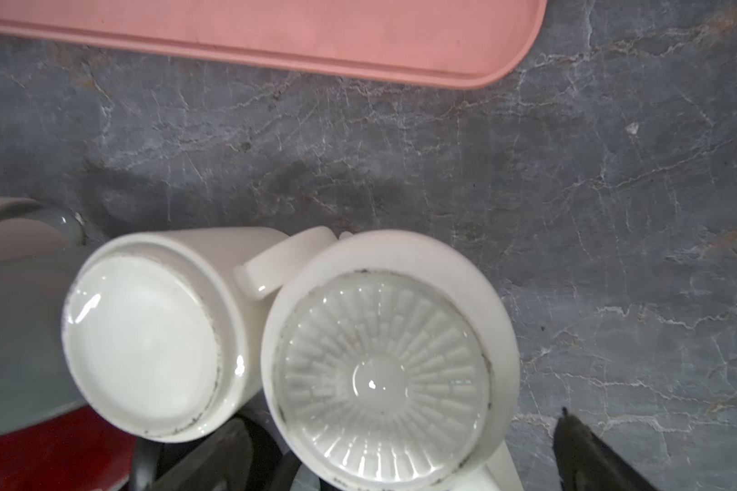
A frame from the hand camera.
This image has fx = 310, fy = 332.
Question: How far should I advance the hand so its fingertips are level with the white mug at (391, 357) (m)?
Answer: 0.006 m

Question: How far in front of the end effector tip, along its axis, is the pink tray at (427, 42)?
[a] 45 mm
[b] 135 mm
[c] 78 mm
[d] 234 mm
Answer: b

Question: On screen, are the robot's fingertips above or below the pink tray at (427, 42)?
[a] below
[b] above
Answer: a

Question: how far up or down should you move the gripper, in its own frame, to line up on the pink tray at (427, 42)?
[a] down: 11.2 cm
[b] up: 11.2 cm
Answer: b

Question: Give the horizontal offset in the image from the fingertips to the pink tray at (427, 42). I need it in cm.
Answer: Right: 1.6 cm

